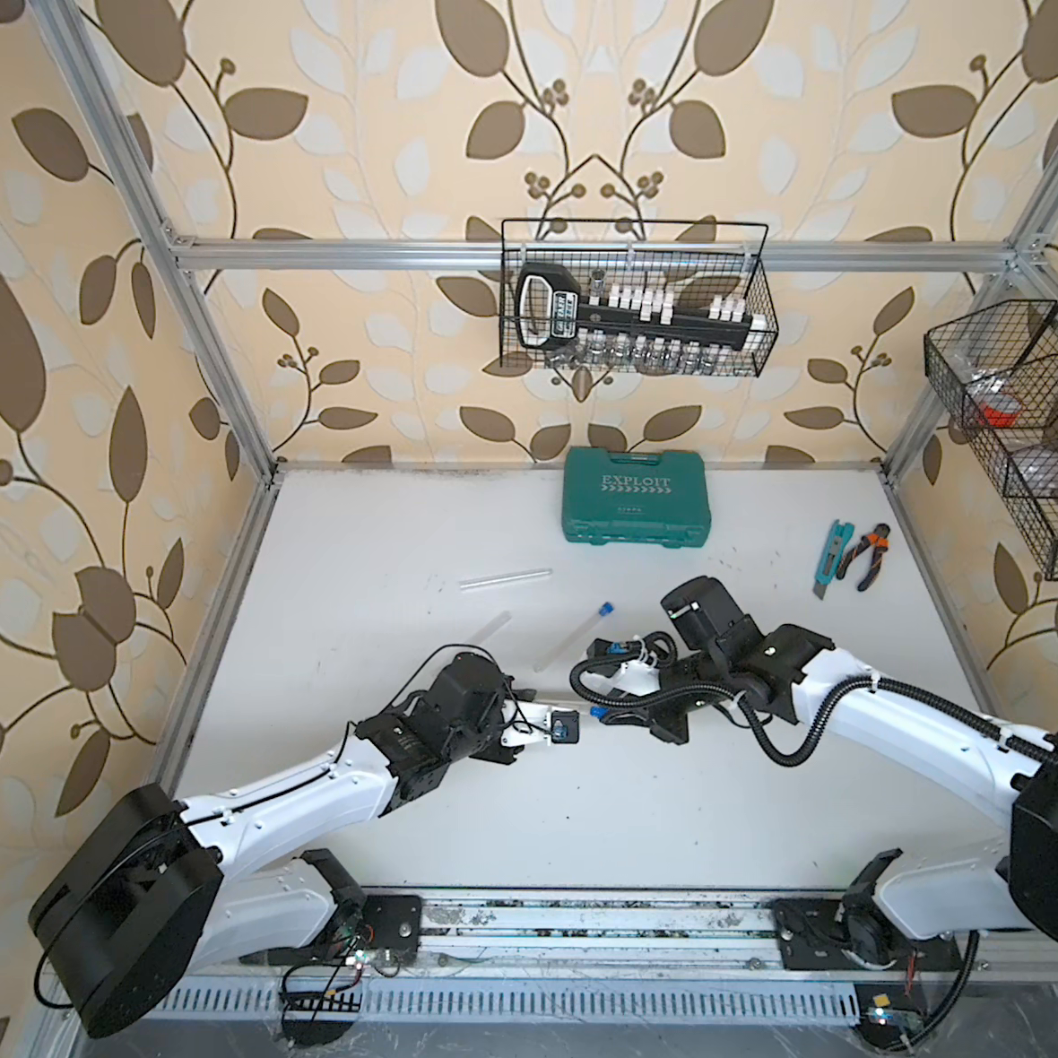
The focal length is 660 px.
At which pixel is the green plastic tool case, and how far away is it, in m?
(672, 508), 1.110 m
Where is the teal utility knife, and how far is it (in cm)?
(837, 538), 111.2 cm
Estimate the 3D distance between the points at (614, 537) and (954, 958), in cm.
67.7
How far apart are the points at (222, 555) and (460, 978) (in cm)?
76.9
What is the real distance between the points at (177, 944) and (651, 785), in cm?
59.1
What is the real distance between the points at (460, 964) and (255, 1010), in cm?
22.4
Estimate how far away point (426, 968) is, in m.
0.733
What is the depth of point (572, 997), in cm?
72.0
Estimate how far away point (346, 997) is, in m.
0.744
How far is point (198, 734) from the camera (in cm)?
92.2
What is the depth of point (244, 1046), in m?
0.692
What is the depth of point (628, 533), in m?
1.088
